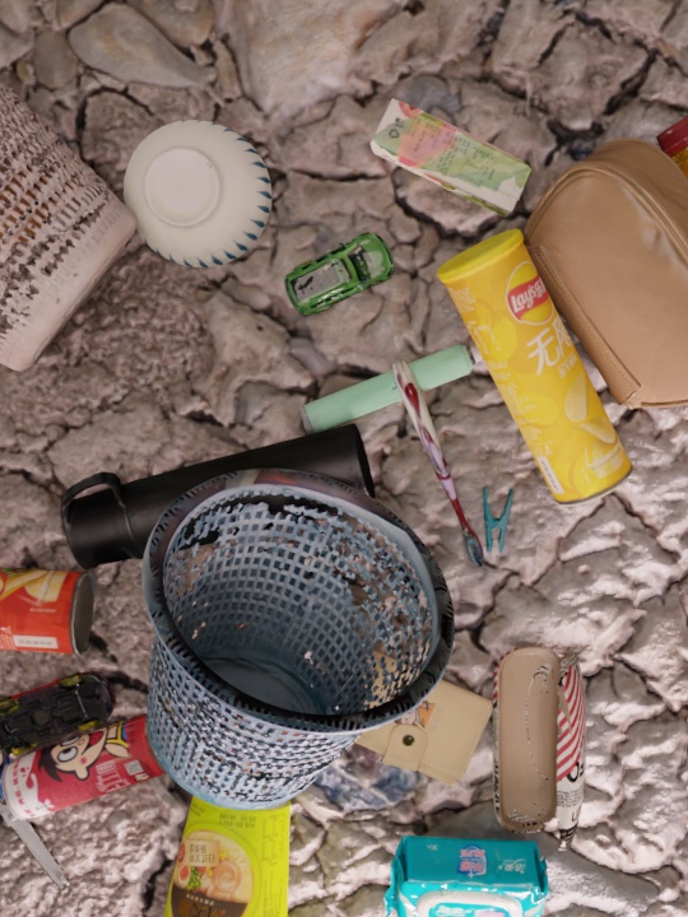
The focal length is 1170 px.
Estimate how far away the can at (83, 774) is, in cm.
97.8
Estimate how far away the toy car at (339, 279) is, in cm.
94.2
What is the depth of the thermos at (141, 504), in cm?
93.6
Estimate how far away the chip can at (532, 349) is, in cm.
91.1
